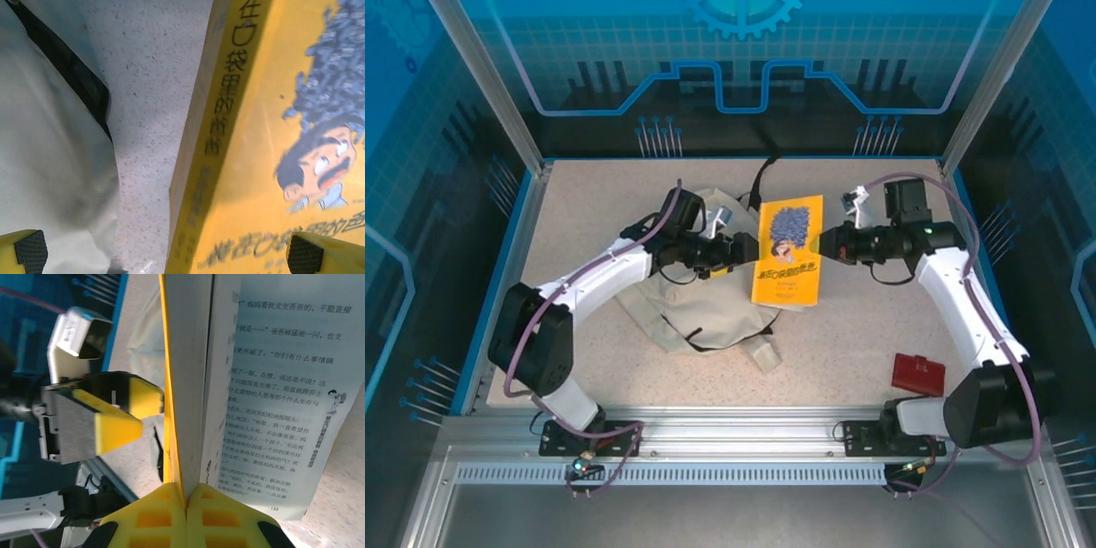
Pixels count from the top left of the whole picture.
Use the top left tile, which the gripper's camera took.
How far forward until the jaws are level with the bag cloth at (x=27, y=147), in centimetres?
7 centimetres

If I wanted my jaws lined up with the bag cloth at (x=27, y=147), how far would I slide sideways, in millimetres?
86 millimetres left

